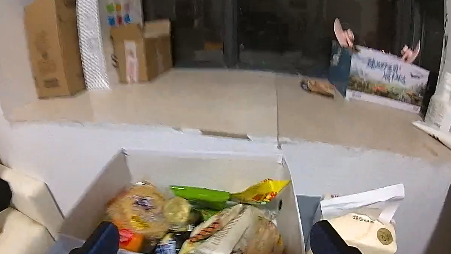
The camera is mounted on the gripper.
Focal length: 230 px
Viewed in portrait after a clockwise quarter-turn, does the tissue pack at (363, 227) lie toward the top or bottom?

bottom

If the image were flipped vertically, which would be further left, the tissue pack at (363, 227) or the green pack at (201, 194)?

the green pack

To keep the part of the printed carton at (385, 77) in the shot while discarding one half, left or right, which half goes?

left

